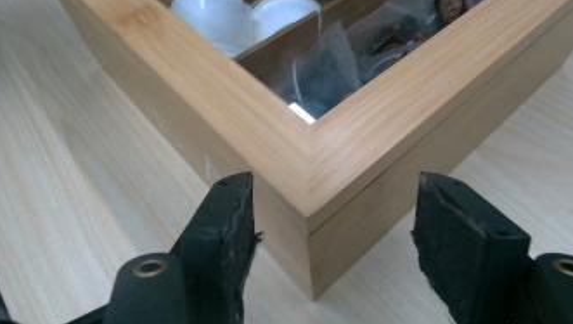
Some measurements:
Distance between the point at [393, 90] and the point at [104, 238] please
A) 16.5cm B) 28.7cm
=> A
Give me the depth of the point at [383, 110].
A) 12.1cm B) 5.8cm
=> A
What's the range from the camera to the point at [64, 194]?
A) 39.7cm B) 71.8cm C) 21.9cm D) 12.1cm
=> C
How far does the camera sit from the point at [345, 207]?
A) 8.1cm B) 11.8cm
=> B
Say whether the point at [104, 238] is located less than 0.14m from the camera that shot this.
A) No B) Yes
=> A
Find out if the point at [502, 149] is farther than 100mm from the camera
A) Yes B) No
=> A
